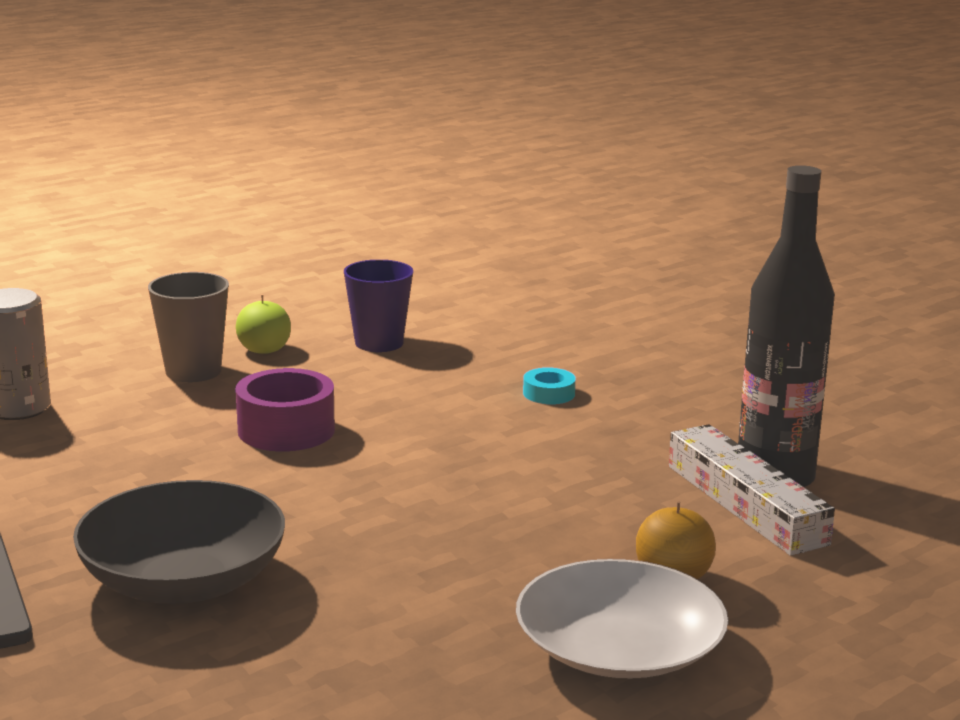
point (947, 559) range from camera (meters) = 1.39
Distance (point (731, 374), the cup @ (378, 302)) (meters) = 0.40
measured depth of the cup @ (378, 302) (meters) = 1.78
